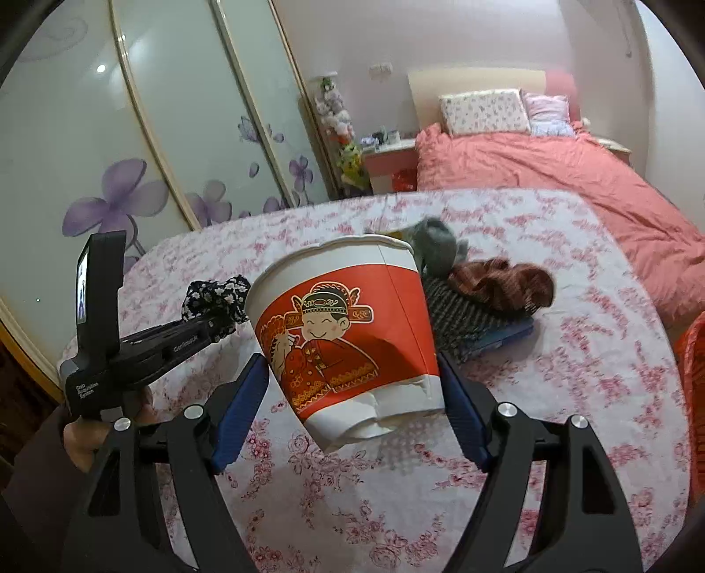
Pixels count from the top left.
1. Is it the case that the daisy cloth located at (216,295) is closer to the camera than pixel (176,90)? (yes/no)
yes
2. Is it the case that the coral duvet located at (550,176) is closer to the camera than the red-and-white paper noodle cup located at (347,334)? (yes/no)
no
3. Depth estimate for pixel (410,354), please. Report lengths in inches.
In this image, the depth of pixel (410,354) is roughly 3.7 in.
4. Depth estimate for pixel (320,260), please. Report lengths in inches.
Pixel (320,260) sits 4.4 in from the camera.
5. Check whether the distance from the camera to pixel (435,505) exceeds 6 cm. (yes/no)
yes
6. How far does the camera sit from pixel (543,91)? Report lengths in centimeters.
From where the picture was taken, pixel (543,91) is about 129.9 cm away.
